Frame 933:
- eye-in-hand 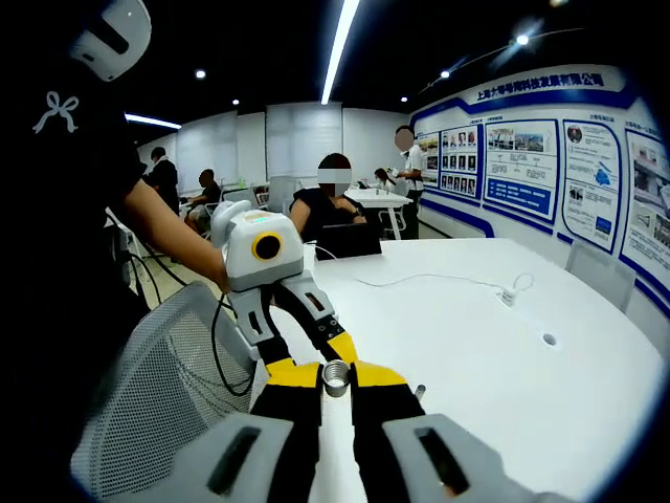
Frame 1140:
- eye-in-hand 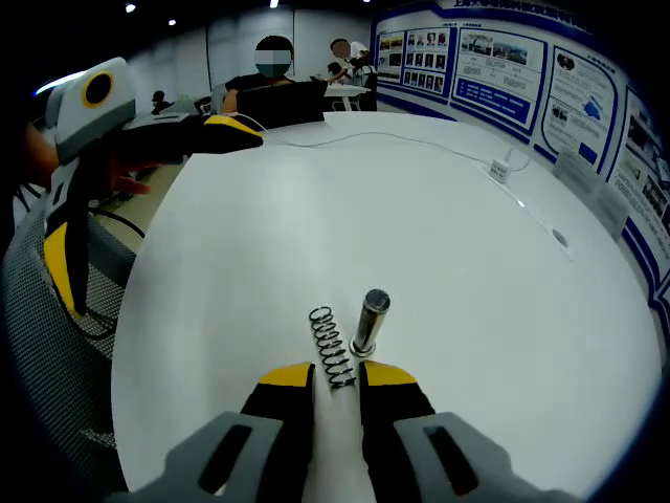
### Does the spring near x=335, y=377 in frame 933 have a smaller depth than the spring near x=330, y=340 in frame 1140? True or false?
True.

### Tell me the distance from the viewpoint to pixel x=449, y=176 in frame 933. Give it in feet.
About 10.1 ft.

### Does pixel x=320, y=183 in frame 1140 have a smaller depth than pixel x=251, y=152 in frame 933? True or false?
True.

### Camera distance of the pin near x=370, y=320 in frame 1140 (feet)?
About 0.3 ft.

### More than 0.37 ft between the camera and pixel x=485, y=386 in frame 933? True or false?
True.

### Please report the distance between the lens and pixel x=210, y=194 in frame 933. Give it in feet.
About 9.8 ft.

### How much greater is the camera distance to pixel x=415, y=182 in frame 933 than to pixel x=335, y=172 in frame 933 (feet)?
About 4.4 ft.

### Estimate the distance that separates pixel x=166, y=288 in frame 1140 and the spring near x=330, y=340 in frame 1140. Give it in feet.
About 0.5 ft.

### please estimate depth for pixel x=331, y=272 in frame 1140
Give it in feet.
About 0.6 ft.

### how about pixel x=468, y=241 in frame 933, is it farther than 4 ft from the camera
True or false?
False.

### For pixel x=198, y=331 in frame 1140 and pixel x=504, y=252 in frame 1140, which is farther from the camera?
Pixel x=504, y=252 in frame 1140.

